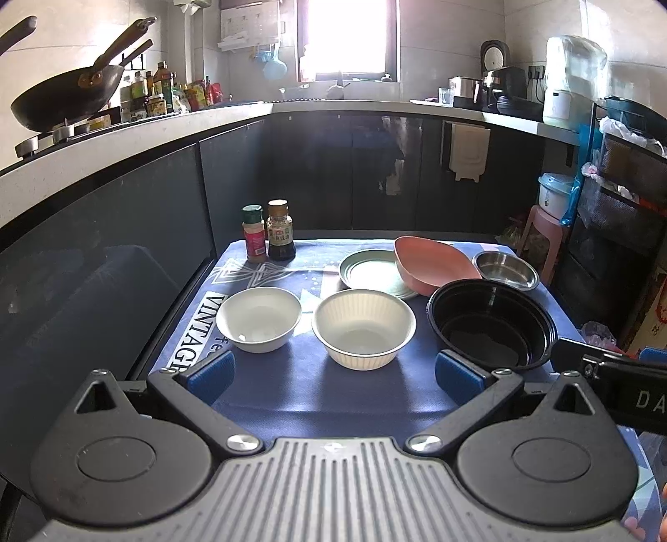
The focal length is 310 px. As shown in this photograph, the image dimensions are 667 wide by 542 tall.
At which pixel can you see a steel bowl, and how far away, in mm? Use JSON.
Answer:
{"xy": [505, 270], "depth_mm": 518}

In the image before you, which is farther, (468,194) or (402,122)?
(468,194)

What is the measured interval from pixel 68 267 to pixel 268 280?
317 millimetres

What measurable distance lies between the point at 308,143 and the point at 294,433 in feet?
4.68

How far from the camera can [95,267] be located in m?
0.37

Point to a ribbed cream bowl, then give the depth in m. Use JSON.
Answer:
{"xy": [364, 328], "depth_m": 0.400}

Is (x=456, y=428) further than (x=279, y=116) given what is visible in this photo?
No

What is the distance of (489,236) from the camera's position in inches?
64.54

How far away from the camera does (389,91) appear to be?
1.74 metres

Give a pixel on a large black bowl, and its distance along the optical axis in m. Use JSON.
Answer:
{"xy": [492, 323], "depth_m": 0.401}

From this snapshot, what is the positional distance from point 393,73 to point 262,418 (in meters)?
2.12

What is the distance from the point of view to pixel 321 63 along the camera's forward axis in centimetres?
170.4

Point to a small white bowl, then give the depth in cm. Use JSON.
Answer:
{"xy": [259, 319], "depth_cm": 39.9}

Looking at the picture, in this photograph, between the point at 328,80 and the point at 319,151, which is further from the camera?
the point at 328,80

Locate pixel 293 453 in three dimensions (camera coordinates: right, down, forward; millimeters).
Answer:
(-8, 36, 57)

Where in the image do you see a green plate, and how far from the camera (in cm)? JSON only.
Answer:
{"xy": [369, 273], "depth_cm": 51.8}

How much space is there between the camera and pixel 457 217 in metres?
1.60

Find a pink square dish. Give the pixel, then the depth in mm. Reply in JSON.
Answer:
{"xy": [434, 263], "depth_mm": 517}

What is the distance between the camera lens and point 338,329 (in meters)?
0.39

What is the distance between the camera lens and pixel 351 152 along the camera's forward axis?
57.60 inches

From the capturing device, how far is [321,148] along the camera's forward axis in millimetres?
1453

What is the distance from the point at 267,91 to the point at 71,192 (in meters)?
1.75

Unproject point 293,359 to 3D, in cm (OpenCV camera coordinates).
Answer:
(-4.7, 9.4, 36.0)
